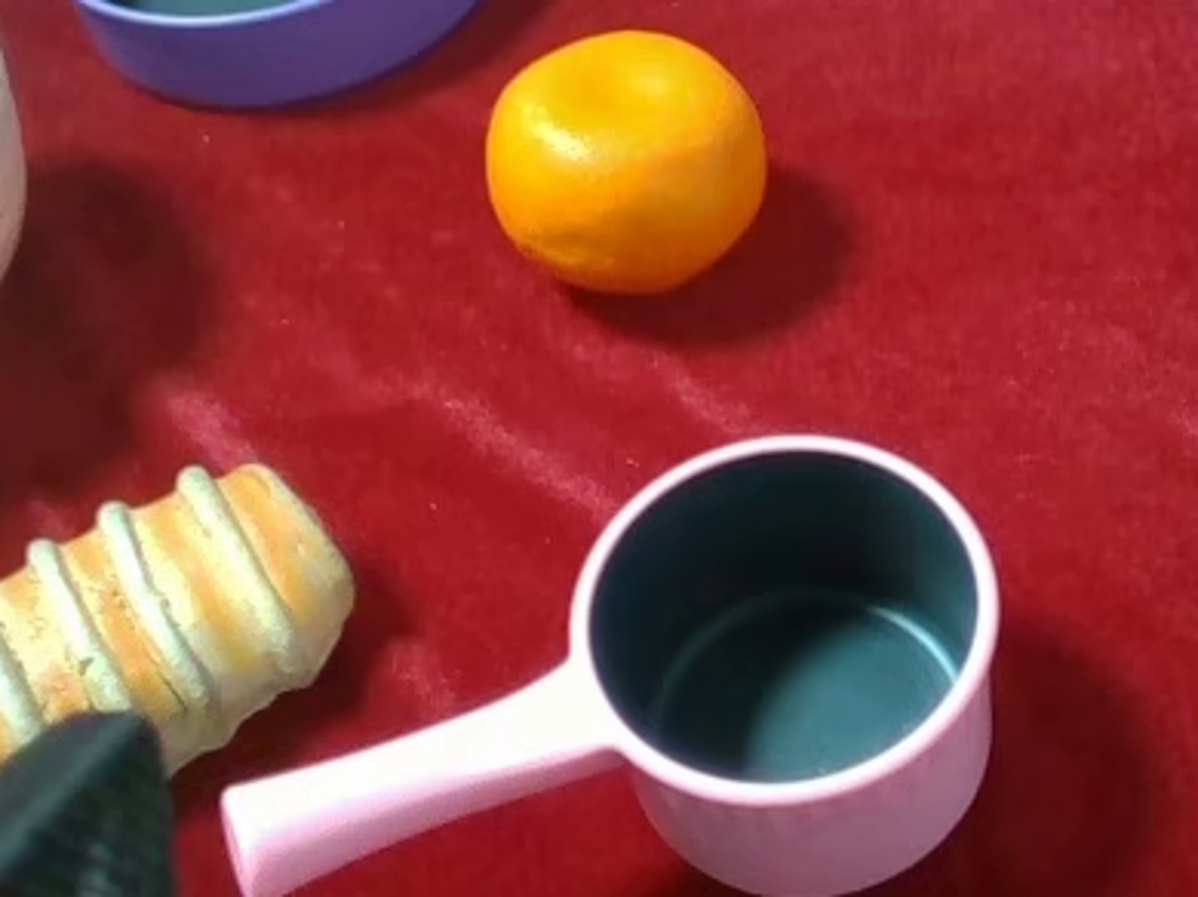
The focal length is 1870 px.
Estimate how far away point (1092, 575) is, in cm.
43.6
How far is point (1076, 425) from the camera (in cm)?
46.5
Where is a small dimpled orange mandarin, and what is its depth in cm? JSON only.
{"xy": [628, 152], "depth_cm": 46.7}
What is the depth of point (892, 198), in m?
0.525
